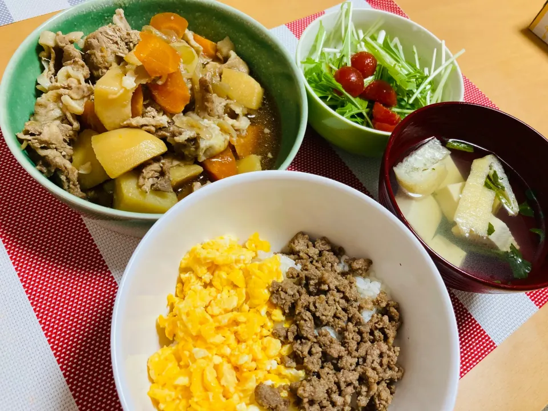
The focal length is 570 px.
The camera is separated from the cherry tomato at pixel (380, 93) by 17.2 inches.
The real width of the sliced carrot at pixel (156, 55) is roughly 1.2 inches.
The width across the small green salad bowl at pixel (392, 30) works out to 4.6 inches.
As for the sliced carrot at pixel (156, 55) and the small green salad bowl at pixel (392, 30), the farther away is the small green salad bowl.
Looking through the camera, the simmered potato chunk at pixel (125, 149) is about 13.8 inches away.
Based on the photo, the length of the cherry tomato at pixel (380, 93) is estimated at 1.0 inches.
